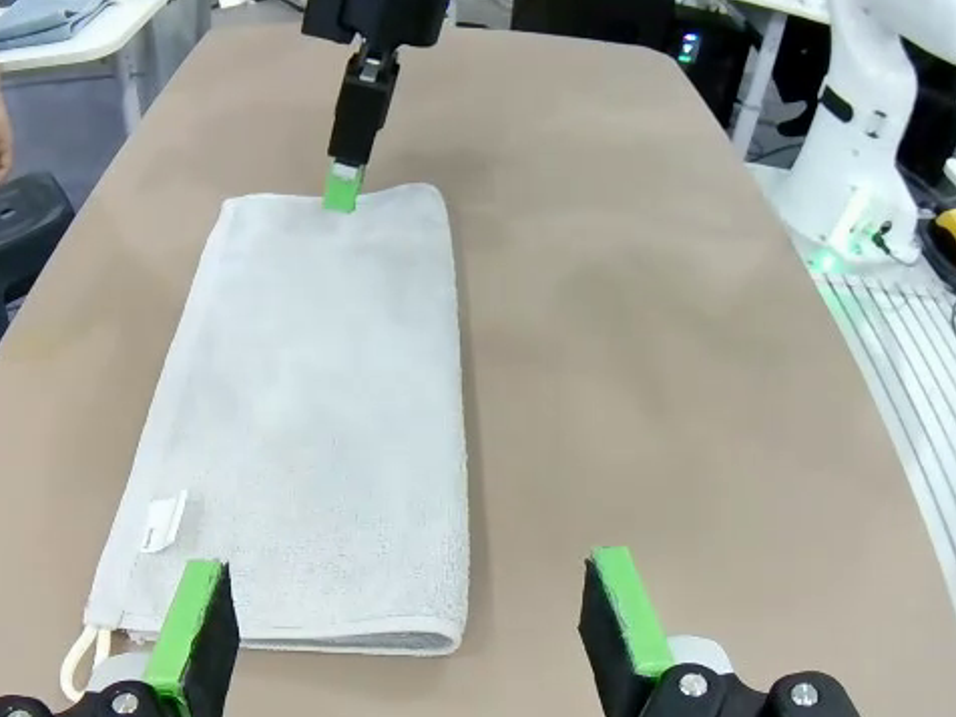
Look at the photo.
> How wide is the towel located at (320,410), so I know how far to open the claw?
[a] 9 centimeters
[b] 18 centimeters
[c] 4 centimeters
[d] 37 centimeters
b
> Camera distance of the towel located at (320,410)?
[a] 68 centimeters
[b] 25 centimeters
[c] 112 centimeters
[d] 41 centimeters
d
